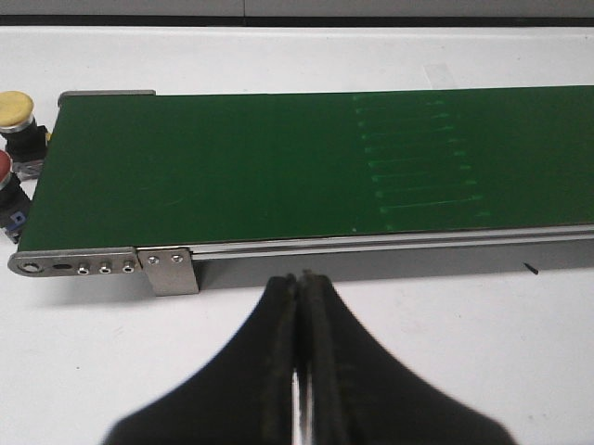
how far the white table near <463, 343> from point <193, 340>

Roughly 205 millimeters.

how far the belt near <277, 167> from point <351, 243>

Roughly 83 millimeters.

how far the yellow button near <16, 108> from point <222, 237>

Roughly 204 millimeters.

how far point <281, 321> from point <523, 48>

Roughly 603 millimeters.

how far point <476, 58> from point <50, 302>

Roughly 523 millimeters.

